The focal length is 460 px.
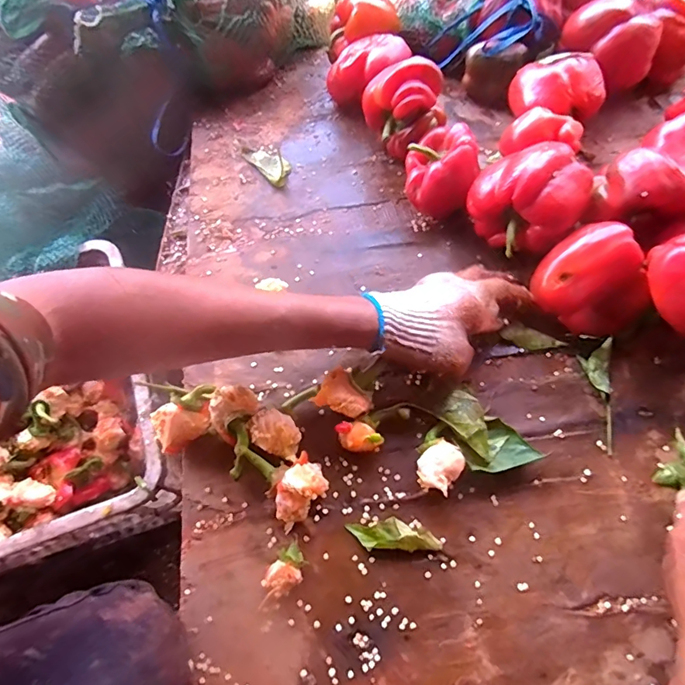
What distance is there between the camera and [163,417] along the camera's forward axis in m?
0.381

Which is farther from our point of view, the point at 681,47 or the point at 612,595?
the point at 681,47

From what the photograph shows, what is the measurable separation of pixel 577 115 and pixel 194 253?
18.28 inches

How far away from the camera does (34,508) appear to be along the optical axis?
576 mm

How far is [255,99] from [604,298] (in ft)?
1.634

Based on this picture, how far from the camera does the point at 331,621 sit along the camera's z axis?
35.6 centimetres

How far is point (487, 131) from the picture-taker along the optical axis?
576 mm

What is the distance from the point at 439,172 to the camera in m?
0.466

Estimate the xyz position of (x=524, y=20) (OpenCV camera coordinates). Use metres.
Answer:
(0.215, -0.382, 0.549)

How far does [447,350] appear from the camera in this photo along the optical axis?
377mm

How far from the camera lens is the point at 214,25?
0.565m

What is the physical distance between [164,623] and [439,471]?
22.3 cm

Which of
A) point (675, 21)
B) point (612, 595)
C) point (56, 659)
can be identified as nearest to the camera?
point (56, 659)

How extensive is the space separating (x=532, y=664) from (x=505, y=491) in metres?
0.123

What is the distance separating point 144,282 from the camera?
308 millimetres

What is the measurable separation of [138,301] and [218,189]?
0.285 meters

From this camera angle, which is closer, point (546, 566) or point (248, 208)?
point (546, 566)

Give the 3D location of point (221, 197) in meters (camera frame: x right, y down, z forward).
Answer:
(-0.141, -0.169, 0.535)

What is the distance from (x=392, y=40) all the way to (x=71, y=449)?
67.7 centimetres

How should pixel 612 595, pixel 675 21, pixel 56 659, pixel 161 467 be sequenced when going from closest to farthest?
pixel 56 659
pixel 612 595
pixel 161 467
pixel 675 21

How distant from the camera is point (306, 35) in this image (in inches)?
25.75

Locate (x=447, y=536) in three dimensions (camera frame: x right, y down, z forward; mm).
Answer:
(87, 160, 379)
